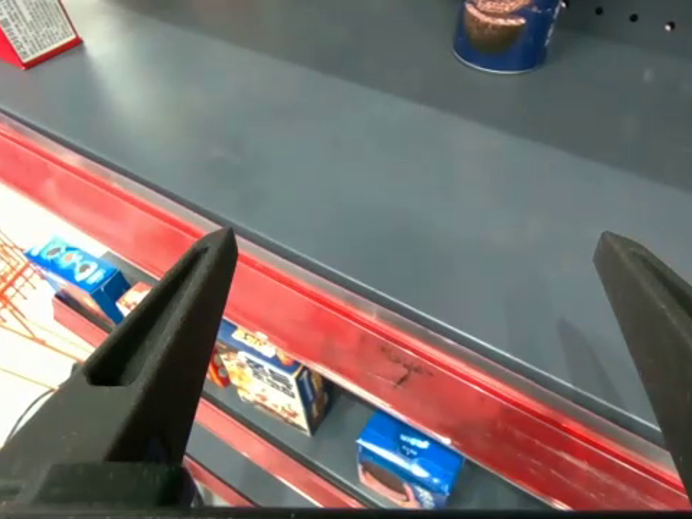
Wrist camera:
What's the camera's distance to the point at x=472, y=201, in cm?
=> Close to 20.6 cm.
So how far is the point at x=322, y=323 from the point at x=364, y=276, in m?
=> About 0.030 m.
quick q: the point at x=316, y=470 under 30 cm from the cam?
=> no
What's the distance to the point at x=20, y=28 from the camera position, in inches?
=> The depth is 10.8 in.
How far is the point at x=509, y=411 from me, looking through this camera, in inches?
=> Roughly 6.4 in from the viewpoint.
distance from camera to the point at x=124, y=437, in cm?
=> Looks like 7.1 cm.
